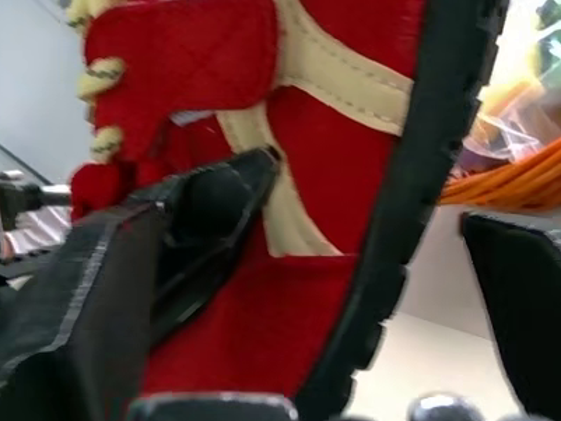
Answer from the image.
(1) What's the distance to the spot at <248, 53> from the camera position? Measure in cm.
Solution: 12 cm from the camera.
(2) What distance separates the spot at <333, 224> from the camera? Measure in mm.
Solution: I'd estimate 124 mm.
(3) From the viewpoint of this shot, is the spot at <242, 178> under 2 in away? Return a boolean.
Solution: False
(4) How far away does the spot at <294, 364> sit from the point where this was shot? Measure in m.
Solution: Maybe 0.13 m.
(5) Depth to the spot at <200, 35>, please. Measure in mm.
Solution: Somewhere near 128 mm.
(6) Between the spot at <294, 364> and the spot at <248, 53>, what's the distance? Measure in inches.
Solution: Best guess: 3 in.
